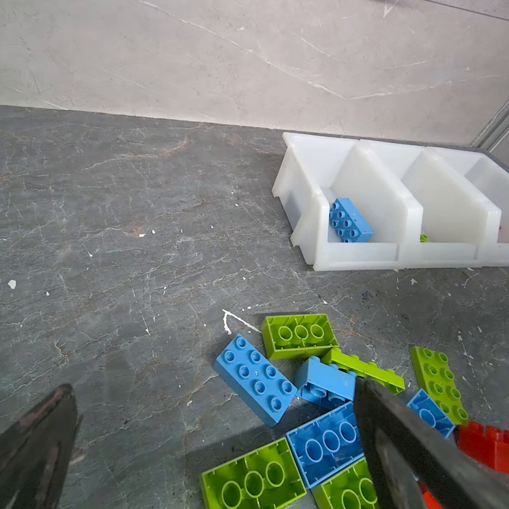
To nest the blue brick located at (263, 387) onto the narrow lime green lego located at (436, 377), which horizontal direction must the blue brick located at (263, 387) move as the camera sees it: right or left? right
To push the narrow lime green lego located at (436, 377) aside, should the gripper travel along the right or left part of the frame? right
